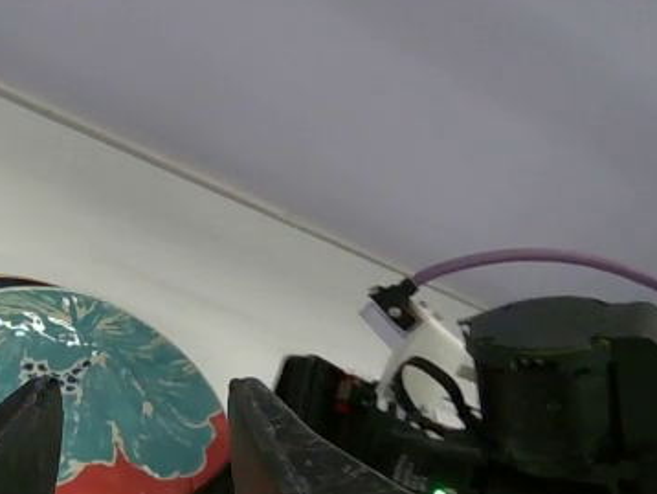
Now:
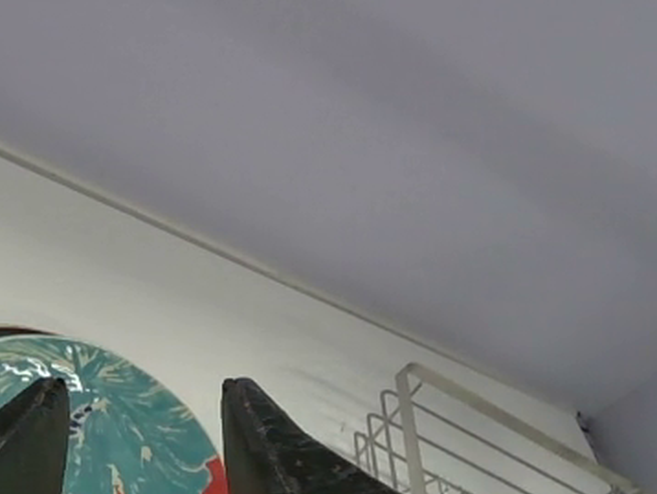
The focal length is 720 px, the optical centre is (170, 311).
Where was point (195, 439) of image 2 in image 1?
[199, 393]
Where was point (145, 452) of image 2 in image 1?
[147, 408]
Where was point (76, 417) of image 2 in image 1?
[73, 372]
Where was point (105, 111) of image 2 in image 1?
[103, 43]
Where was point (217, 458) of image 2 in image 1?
[221, 413]
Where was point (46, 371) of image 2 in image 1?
[42, 326]
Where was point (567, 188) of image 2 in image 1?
[593, 124]
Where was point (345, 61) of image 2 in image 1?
out of view
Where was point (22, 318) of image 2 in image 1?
[16, 267]
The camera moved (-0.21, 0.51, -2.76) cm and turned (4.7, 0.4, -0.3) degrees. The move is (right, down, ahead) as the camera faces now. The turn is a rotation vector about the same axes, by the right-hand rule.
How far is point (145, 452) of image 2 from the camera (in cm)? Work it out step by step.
Match in image 1: (147, 408)
Lens distortion: small
With the camera's turn undone = (147, 408) rotated by (-4.7, -0.4, 0.3) degrees = (141, 469)
Parallax in y = 469 − 452 = 17 px
Pixels from centre = 469 − 311 = 158 px
Depth = (focal length × move down − pixels from centre × move ahead) / parallax = (720 × 0.51 − 158 × (-2.76)) / 17 = (367.2 − (-436.08)) / 17 = 803.28 / 17 = 47.3 cm
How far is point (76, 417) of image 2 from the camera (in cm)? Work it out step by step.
Match in image 1: (73, 372)
Lens distortion: small
With the camera's turn undone = (73, 372) rotated by (-4.7, -0.4, 0.3) degrees = (66, 432)
Parallax in y = 432 − 417 = 15 px
Pixels from centre = 432 − 311 = 121 px
Depth = (focal length × move down − pixels from centre × move ahead) / parallax = (720 × 0.51 − 121 × (-2.76)) / 15 = (367.2 − (-333.96)) / 15 = 701.16 / 15 = 46.7 cm
